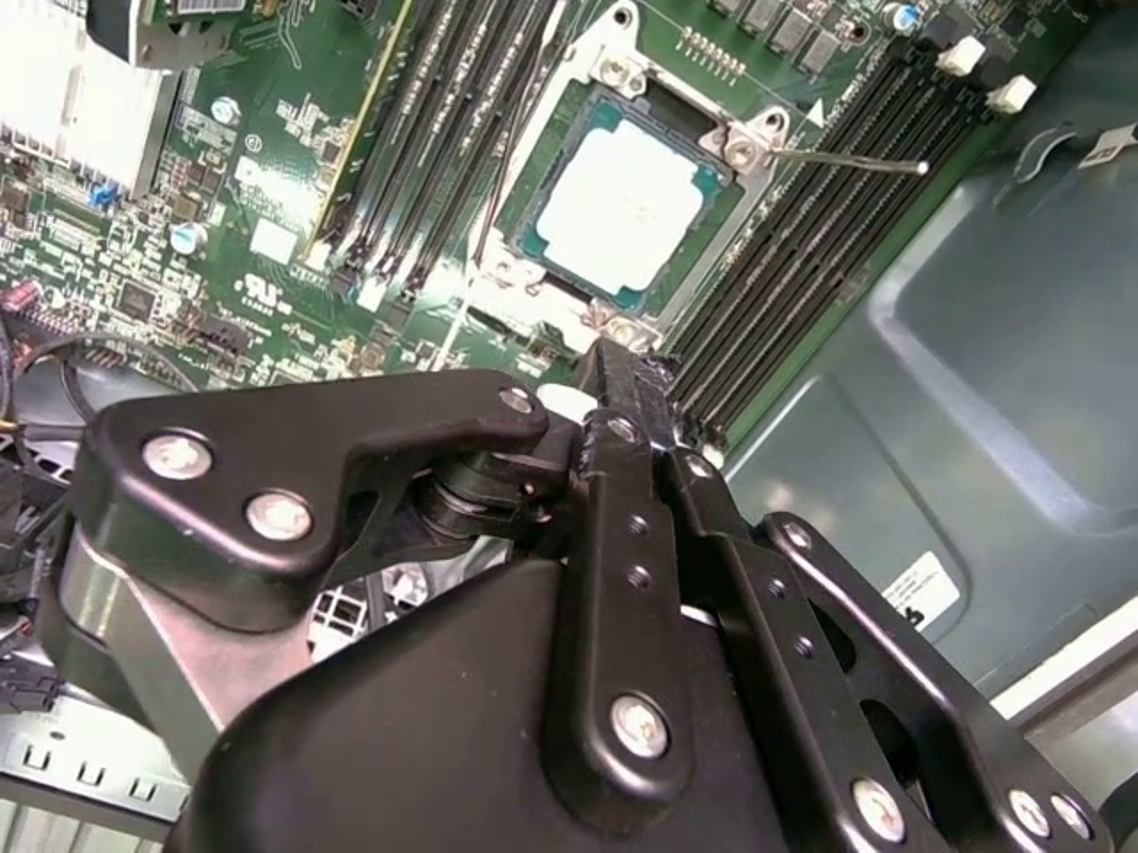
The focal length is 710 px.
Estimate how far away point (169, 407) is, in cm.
7.4
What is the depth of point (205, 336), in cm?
25.6
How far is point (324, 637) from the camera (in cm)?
23.4
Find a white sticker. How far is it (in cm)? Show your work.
Position in the image: (921, 594)
Endpoints: (906, 572), (944, 613)
Size in pixels = √((944 − 906)² + (613 − 572)²) = 56 px
Physical size ≈ 1.4 cm
Distance = focal length × physical size ÷ size in pixels = 710 × 1.4 ÷ 56 = 17.7 cm
